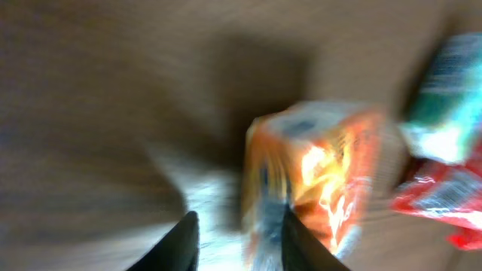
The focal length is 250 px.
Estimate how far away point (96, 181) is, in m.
0.079
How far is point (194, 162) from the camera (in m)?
0.097
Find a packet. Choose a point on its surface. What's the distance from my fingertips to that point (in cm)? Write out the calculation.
Where the fingertips would meet: pixel (238, 224), depth ≈ 9.5 cm
Packet: pixel (440, 124), depth ≈ 14.9 cm
Ahead = object depth - fingertip depth = 14.9 - 9.5 = 5.4 cm
Right of the fingertips ≈ 12.5 cm
Down from the fingertips ≈ -4.1 cm
Total distance = √(ahead² + right² + down²) = √(5.4² + 12.5² + (-4.1)²) = 14.2 cm
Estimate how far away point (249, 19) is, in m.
0.090
